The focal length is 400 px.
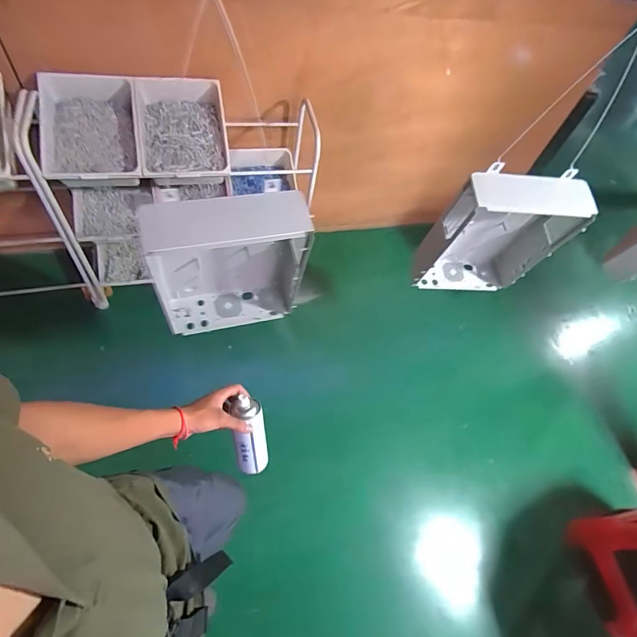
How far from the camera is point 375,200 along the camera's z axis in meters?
2.15

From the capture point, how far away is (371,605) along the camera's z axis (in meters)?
1.32

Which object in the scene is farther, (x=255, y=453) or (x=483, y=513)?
(x=483, y=513)

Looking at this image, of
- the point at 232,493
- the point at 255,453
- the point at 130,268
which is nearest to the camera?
the point at 255,453

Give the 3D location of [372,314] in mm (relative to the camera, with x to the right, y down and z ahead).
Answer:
(254, -19, 1881)

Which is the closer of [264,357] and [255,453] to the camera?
[255,453]

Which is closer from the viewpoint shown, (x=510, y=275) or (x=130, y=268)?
(x=510, y=275)

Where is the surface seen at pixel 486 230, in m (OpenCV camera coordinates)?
(0.513, -0.269, 1.213)

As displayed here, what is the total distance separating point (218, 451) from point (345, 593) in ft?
2.19

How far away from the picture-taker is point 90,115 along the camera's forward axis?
129.2cm

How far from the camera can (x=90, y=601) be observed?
26.3cm

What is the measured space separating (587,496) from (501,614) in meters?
0.71

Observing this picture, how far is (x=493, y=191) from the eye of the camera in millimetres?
984

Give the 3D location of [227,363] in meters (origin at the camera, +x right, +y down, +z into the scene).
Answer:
(-0.409, 0.203, 1.789)

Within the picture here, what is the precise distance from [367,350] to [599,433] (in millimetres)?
1227

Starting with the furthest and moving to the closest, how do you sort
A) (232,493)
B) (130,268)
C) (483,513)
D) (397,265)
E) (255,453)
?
1. (397,265)
2. (130,268)
3. (483,513)
4. (232,493)
5. (255,453)

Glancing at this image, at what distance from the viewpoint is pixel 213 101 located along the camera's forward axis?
1.42m

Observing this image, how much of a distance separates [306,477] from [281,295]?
0.82 metres

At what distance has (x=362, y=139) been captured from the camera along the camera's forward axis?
73.33 inches

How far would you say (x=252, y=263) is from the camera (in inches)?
40.95

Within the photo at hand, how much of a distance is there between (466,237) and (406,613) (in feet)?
4.11

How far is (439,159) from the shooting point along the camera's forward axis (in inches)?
79.13

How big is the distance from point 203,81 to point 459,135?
1228mm
